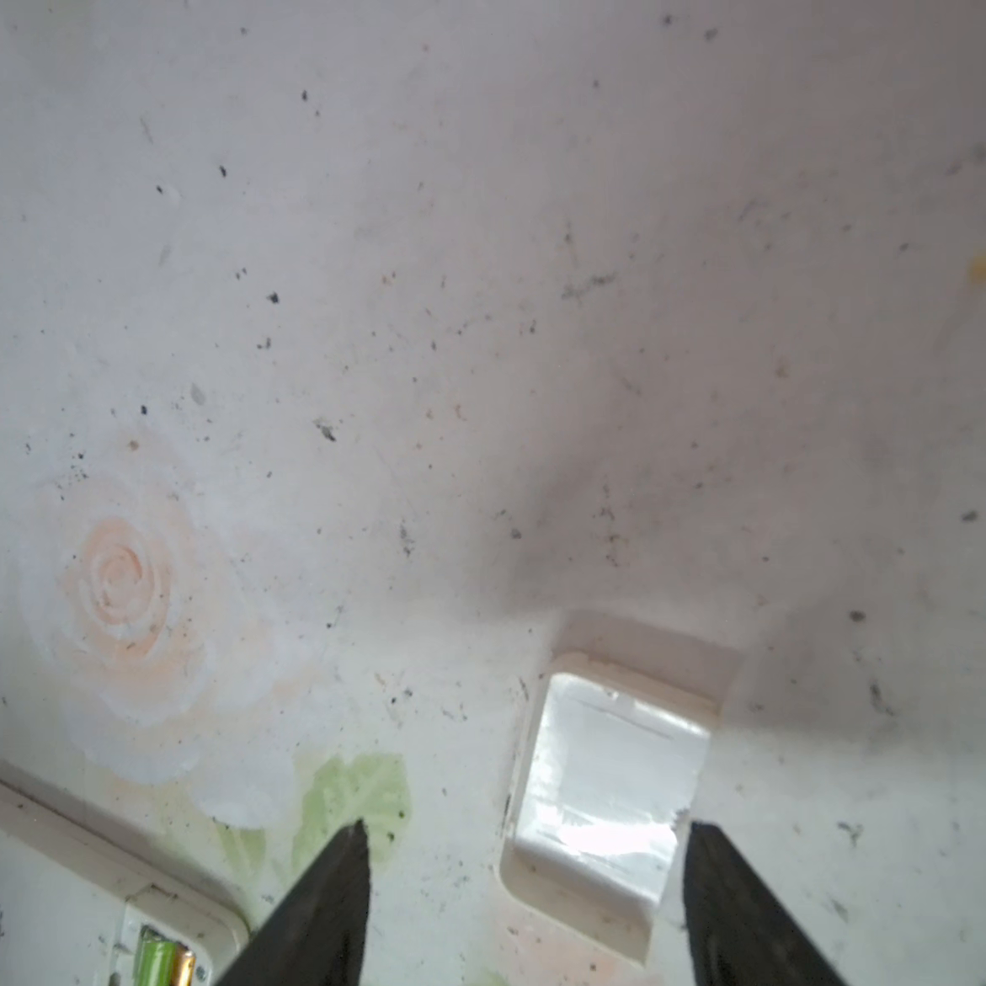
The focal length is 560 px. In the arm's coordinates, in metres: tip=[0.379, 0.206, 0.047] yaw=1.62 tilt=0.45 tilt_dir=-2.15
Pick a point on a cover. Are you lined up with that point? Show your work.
Cover: pixel (607, 768)
Spot straight below the gripper: (573, 752)
Gap right in the image ~ 0.008 m
Gap up in the image ~ -0.001 m
Image right, in the arm's axes = (cos(yaw), sin(yaw)) = (cos(1.62), sin(1.62)) = (-0.049, 0.999)
Image up, in the arm's axes = (-sin(yaw), cos(yaw)) = (-0.999, -0.049)
Move = gap right * image right + gap up * image up = 0.008 * (-0.049, 0.999) + (-0.001) * (-0.999, -0.049) = (0.001, 0.008) m
Target = tip + move = (0.379, 0.206) + (0.001, 0.008) = (0.380, 0.214) m
Distance to move = sqrt(0.001**2 + 0.008**2) = 0.008 m
Lined up (within 0.02 m)? 0.008 < 0.02, so yes
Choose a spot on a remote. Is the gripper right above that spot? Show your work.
Remote: pixel (30, 894)
Spot straight below the gripper: (573, 752)
Gap right in the image ~ -0.206 m
Gap up in the image ~ -0.097 m
Image right, in the arm's axes = (cos(yaw), sin(yaw)) = (cos(1.62), sin(1.62)) = (-0.049, 0.999)
Image up, in the arm's axes = (-sin(yaw), cos(yaw)) = (-0.999, -0.049)
Move = gap right * image right + gap up * image up = -0.206 * (-0.049, 0.999) + (-0.097) * (-0.999, -0.049) = (0.107, -0.201) m
Target = tip + move = (0.379, 0.206) + (0.107, -0.201) = (0.486, 0.005) m
Distance to move = sqrt(0.107**2 + (-0.201)**2) = 0.228 m
Lined up (within 0.02 m)? 0.228 >= 0.02, so no
